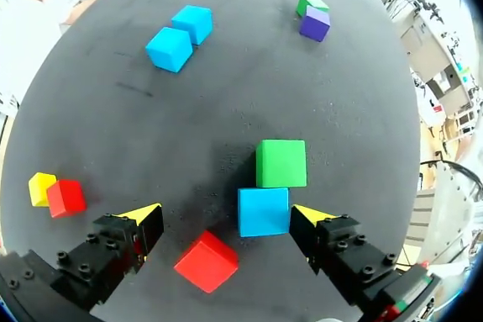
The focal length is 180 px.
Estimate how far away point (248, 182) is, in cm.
13.4
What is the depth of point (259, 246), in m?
0.12
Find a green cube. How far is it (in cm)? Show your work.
Pixel: (281, 159)
Endpoints: (281, 139), (281, 187)
Size in pixels = 187 - 139 = 48 px
True size ≈ 3.0 cm
Depth = focal length * true size / size in pixels = 180 * 3.0 / 48 = 11.2 cm
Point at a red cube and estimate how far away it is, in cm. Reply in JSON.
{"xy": [209, 262], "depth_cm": 9.2}
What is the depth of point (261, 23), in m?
0.17
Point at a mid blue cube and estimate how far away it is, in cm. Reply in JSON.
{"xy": [194, 18], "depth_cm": 13.9}
